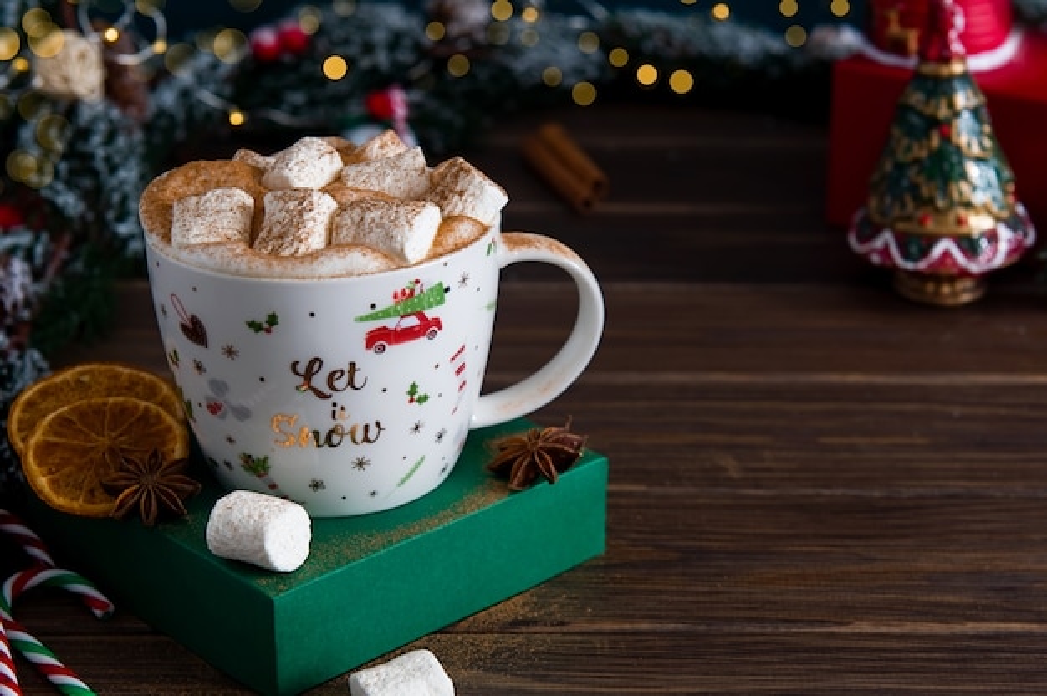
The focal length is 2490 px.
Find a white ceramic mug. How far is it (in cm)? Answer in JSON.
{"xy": [353, 368], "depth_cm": 64.1}
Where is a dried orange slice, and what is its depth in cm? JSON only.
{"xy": [96, 449], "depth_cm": 68.8}
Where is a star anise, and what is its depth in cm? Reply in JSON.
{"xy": [536, 455], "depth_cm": 69.0}
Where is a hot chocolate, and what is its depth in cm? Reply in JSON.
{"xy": [318, 208], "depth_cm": 63.9}
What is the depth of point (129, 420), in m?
0.695
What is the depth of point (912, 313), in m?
0.905
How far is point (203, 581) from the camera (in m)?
0.653
